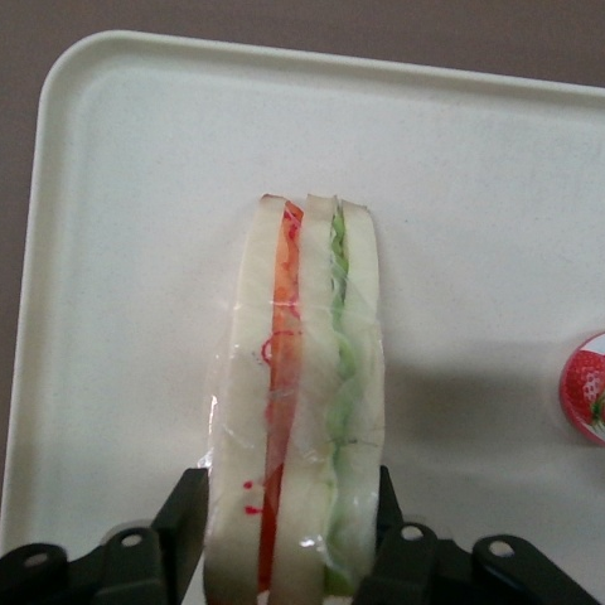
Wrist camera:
(1) How far would the fingers have to move in a straight line to touch the wedge located at (x=301, y=403) (millimetres)? Tell me briefly.
Solution: Close to 47 millimeters.
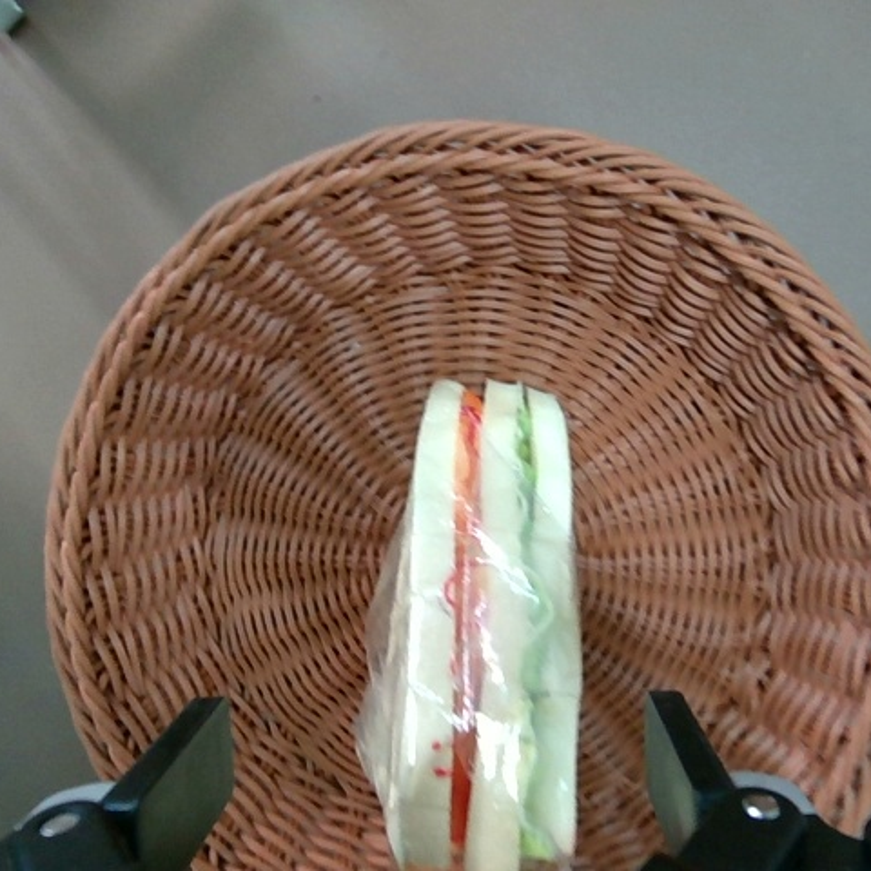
(2) How far would the fingers have to move in a straight line to touch the basket located at (x=227, y=454) (millimetres)? Tell me briefly.
Solution: Close to 159 millimeters.
